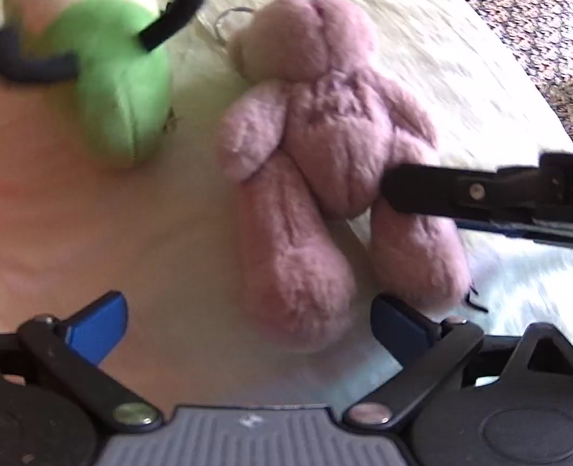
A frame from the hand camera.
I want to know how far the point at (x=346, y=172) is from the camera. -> The point at (x=346, y=172) sits about 14.1cm away.
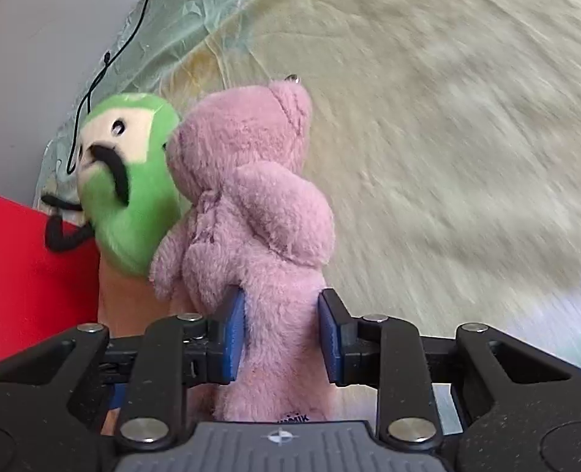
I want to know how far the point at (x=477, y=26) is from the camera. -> The point at (x=477, y=26) sits about 15.6cm away.
